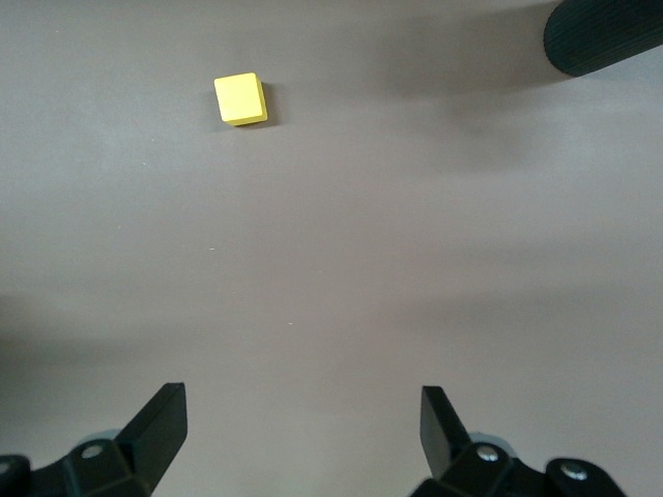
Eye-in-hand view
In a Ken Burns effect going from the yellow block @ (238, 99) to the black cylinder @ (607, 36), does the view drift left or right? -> right
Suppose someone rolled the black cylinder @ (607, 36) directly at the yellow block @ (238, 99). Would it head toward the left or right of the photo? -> left
